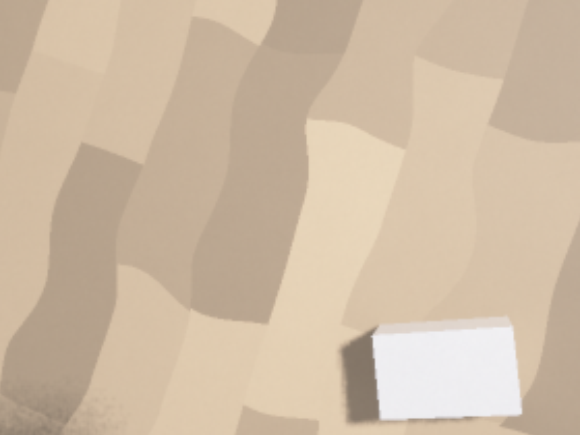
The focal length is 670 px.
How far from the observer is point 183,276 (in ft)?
0.870

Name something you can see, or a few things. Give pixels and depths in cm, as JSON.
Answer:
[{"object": "block", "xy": [446, 369], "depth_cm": 21.8}]

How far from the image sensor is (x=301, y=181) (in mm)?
253

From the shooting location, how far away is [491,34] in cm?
23.6

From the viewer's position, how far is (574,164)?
0.229 m

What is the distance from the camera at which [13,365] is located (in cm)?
28.4

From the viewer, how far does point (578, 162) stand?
0.229 meters
